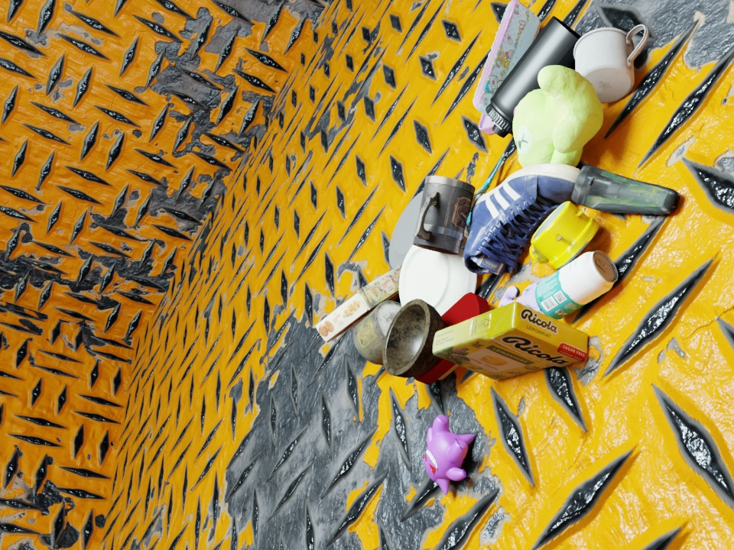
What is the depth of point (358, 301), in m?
1.274
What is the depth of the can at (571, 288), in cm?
88.8
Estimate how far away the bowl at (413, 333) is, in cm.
106.0
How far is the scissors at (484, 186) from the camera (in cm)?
118.0
